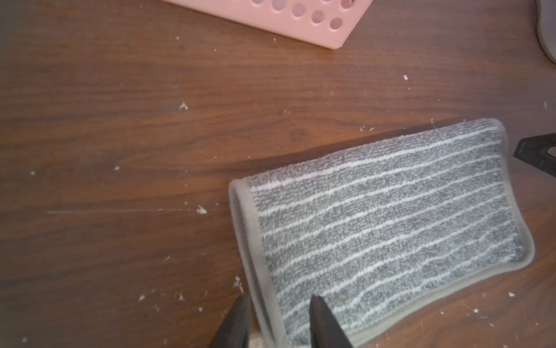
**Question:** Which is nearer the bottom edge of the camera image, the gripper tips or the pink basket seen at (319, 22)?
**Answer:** The gripper tips are nearer the bottom of the camera image than the pink basket seen at (319, 22).

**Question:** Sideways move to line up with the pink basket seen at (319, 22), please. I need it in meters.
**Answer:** Something like 0.032 meters to the right.

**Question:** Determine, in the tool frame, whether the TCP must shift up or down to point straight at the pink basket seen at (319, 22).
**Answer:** For pointing at the pink basket seen at (319, 22), the required vertical shift in the tool frame is up.

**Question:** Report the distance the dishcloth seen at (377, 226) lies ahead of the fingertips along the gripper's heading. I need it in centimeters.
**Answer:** Roughly 5.5 centimeters ahead of the tips.

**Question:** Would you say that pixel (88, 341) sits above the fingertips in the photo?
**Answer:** No.

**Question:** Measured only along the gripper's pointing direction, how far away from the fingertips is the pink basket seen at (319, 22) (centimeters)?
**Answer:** 12.0 centimeters forward.

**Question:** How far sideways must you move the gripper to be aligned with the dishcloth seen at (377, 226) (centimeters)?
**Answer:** 7.6 centimeters to the right to line up with the dishcloth seen at (377, 226).

